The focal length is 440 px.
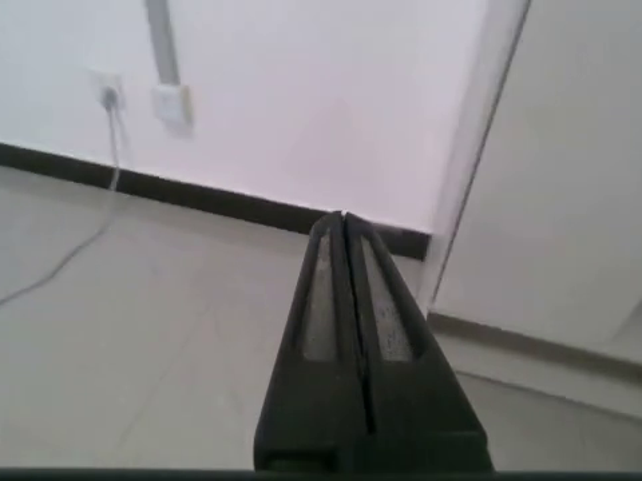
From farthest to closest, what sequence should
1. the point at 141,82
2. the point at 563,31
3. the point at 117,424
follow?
1. the point at 141,82
2. the point at 117,424
3. the point at 563,31

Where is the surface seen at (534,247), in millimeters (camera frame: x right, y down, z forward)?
(233, 8, 484)

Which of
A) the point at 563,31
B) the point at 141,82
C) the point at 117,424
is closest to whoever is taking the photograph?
the point at 563,31

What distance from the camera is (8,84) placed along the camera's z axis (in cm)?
77.4

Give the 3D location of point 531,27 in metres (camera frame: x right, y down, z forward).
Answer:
(0.165, -0.168, 0.348)

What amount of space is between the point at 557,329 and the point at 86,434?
61.7 cm

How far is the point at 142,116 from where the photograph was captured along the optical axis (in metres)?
0.748

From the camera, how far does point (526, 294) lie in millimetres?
530

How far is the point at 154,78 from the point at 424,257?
542 millimetres

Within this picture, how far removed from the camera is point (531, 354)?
63.0 centimetres

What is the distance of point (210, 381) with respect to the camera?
591 millimetres

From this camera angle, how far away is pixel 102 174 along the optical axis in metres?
0.844

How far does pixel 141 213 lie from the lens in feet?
2.690

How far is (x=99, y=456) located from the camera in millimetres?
524

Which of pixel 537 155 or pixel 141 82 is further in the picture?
pixel 141 82

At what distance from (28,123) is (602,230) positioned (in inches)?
37.58

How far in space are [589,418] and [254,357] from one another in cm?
45.6

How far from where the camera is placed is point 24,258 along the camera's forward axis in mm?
744

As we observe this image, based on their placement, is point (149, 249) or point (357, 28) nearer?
point (357, 28)

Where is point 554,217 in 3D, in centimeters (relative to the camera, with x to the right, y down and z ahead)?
(23.9, -2.4, 45.4)

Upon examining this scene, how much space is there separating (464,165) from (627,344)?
0.309 meters

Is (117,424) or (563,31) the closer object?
(563,31)

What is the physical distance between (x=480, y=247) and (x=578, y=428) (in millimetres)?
290
